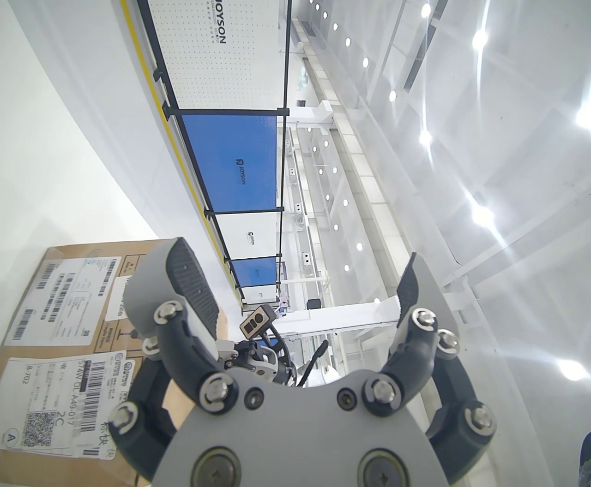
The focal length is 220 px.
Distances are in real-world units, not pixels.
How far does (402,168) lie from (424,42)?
2491mm

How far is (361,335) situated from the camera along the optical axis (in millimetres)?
6418

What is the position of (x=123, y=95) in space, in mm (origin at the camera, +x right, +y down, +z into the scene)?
(-1191, -988, 1379)

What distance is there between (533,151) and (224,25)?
4103 millimetres

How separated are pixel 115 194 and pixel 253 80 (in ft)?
6.71

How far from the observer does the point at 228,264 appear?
4.38 meters

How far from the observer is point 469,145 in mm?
3777

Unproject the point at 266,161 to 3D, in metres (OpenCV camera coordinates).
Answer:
(-0.427, -0.994, 2.648)

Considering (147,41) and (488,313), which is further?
(488,313)

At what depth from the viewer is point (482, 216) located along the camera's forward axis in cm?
378.2

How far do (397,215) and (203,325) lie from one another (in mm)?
6162

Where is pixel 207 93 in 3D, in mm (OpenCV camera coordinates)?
(-866, -1363, 1940)

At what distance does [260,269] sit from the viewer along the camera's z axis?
4.62 m

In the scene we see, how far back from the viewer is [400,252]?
534.4 centimetres

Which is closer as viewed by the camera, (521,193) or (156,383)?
(156,383)

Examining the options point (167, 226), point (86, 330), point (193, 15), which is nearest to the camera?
point (86, 330)

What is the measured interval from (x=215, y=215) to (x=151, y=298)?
3453 mm

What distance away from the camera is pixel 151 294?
0.08 m

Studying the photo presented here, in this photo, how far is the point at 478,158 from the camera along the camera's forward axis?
3.68 m

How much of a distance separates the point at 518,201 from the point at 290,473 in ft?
15.08

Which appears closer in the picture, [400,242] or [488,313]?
[488,313]

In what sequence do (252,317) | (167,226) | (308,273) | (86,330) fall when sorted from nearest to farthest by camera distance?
(86,330)
(252,317)
(167,226)
(308,273)

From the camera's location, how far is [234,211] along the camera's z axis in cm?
328.6
